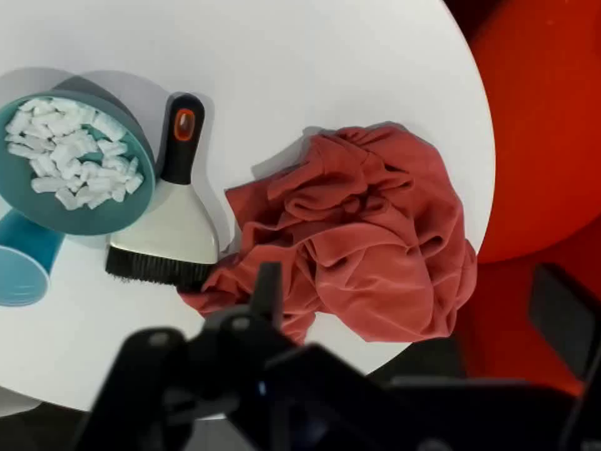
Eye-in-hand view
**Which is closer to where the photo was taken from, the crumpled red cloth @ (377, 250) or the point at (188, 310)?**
The crumpled red cloth @ (377, 250).

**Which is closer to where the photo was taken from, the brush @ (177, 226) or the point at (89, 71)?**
The point at (89, 71).

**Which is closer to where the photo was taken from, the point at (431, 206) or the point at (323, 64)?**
The point at (323, 64).

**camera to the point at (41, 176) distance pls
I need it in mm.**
544 mm.

